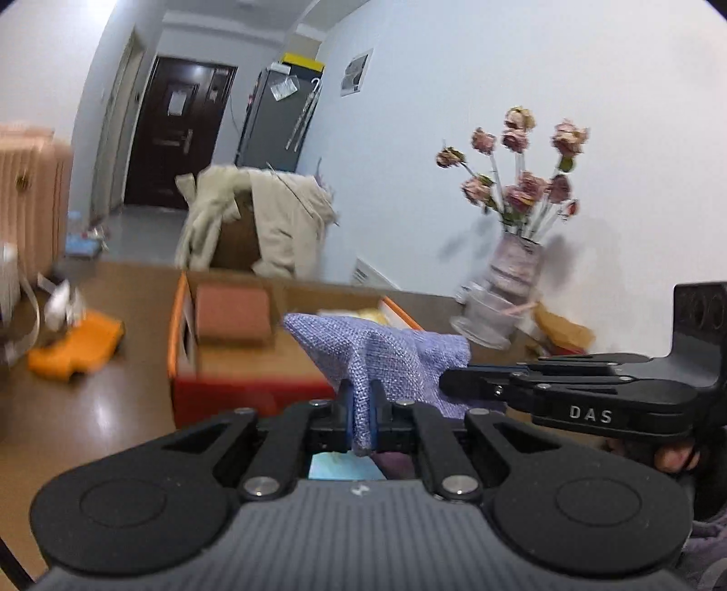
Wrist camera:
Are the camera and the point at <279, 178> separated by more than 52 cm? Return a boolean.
True
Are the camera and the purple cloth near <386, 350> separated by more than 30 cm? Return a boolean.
False
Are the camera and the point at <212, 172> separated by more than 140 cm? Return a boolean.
False
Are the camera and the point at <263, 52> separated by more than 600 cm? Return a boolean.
False
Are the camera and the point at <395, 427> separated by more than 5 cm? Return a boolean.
True
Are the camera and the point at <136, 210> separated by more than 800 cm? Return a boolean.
False
